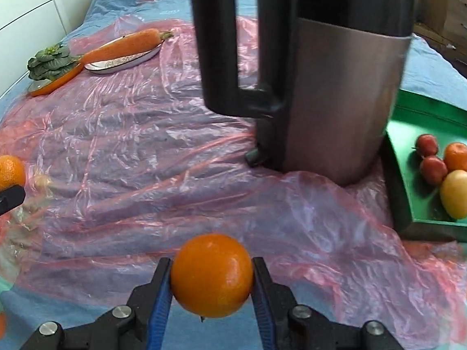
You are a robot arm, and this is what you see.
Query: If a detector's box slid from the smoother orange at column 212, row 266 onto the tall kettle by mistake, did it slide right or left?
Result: Right
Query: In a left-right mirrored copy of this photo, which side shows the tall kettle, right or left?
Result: Left
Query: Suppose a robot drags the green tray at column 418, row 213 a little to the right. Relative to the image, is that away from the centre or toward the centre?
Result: Away from the centre
